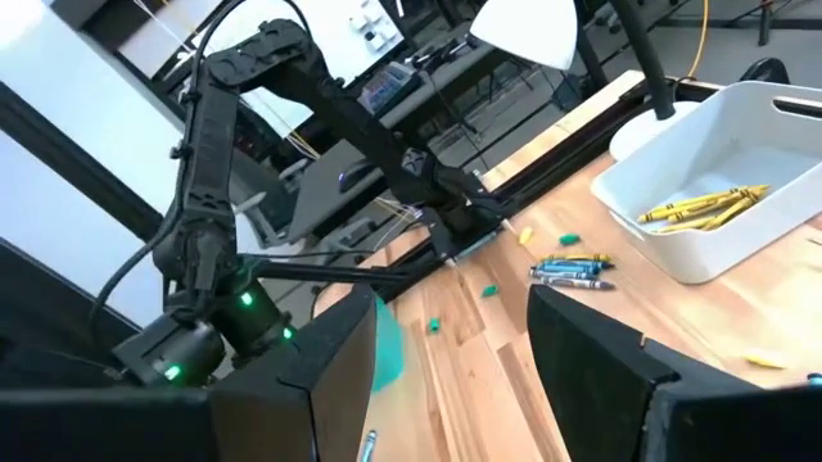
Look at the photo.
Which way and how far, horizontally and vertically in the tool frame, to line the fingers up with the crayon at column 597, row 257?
0.20 m right and 0.14 m down
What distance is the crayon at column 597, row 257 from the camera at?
Around 0.49 m
